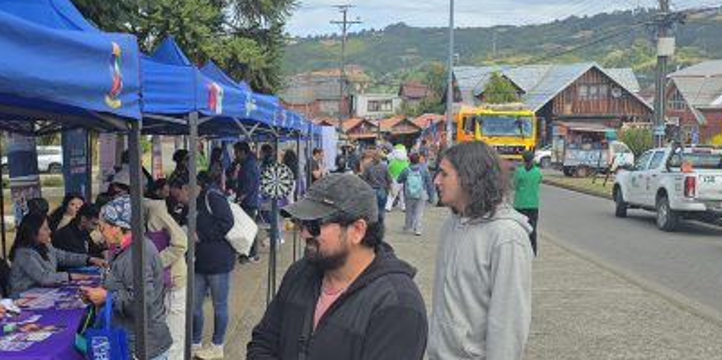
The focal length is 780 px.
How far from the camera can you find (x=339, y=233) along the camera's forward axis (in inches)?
93.6

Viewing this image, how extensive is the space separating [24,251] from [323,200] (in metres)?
4.77

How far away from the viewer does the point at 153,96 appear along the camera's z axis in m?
4.30

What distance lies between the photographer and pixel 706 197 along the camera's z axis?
55.4 ft

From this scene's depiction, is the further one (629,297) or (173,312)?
(629,297)

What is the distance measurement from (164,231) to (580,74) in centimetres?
6837

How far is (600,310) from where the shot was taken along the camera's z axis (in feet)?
30.8

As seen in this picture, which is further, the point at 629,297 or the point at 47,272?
the point at 629,297

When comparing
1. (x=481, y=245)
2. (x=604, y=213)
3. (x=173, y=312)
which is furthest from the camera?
(x=604, y=213)

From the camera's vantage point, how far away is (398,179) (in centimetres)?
1864

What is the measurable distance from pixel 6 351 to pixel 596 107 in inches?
2797

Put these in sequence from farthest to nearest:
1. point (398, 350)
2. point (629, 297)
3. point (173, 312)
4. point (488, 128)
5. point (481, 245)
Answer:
point (488, 128), point (629, 297), point (173, 312), point (481, 245), point (398, 350)

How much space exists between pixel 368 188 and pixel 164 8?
14.0 meters

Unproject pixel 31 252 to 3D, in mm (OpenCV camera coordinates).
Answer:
(-2786, 614, 6292)

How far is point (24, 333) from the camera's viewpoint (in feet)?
15.2

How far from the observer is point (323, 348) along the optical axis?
2.28 meters

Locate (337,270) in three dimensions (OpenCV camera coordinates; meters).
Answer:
(-0.07, 0.28, 2.39)

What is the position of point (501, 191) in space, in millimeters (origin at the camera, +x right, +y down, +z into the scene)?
(569, 50, 3269)

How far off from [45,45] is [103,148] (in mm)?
10739

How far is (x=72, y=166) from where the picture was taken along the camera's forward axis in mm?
11039

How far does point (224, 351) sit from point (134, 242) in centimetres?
360

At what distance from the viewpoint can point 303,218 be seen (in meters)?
2.33

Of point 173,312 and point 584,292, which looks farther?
point 584,292
